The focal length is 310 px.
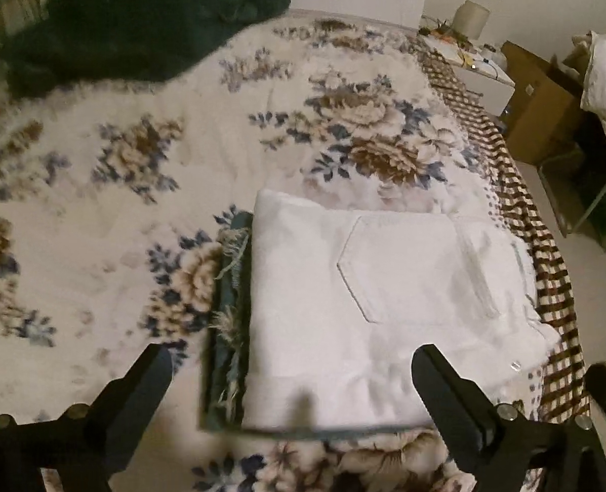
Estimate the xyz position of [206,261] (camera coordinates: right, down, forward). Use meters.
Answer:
(-0.123, 0.019, 0.383)

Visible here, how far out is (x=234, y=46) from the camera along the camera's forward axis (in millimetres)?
729

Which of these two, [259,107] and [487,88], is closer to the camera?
[259,107]

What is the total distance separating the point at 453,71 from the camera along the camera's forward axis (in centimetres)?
82.6

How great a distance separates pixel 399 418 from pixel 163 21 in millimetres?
908

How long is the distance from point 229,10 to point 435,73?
2.164 ft

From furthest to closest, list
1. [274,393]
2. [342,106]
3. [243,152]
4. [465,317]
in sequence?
1. [342,106]
2. [243,152]
3. [465,317]
4. [274,393]

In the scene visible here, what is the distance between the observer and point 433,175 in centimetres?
51.9

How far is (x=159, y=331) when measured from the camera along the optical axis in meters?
0.33

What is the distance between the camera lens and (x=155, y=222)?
403 millimetres

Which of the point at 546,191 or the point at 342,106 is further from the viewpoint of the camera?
the point at 546,191

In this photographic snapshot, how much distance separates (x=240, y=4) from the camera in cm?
76.1

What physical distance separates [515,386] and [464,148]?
0.48 meters

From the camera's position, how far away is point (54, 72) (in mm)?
531

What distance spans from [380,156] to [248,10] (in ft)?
2.42

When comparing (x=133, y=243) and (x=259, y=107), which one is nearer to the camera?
(x=133, y=243)

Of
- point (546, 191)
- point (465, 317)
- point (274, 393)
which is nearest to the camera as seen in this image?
point (274, 393)

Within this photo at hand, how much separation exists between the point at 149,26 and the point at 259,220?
0.69 meters

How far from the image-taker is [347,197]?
18.36 inches

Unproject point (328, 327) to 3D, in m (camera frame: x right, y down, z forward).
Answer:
(0.018, 0.059, 0.217)

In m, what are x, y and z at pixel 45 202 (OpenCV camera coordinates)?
(-0.442, -0.080, 0.393)

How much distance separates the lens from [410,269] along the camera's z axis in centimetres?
25.6

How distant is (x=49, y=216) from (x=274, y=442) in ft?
1.57
